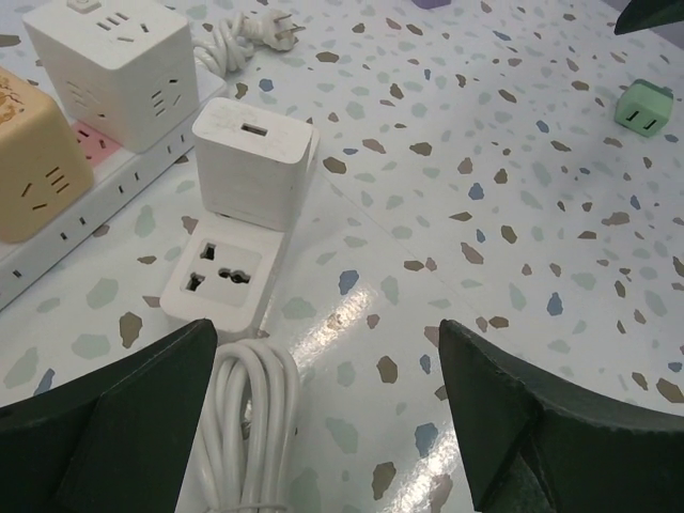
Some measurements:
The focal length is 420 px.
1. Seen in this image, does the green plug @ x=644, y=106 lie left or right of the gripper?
right
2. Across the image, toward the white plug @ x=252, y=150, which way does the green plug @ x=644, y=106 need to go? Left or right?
left
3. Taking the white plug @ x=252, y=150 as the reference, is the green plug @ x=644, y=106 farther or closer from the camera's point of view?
farther
